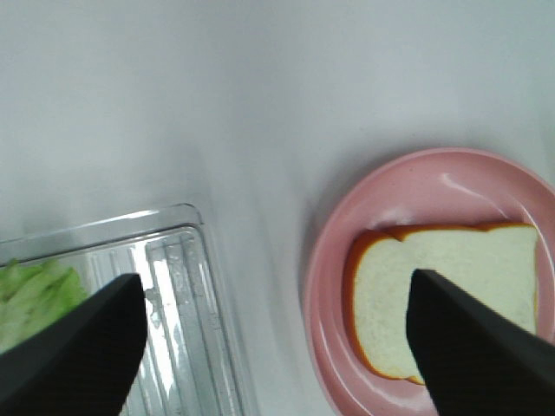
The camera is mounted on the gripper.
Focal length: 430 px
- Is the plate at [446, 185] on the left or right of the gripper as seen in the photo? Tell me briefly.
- Looks like right.
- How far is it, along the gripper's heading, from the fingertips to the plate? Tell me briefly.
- 0.180 m forward.
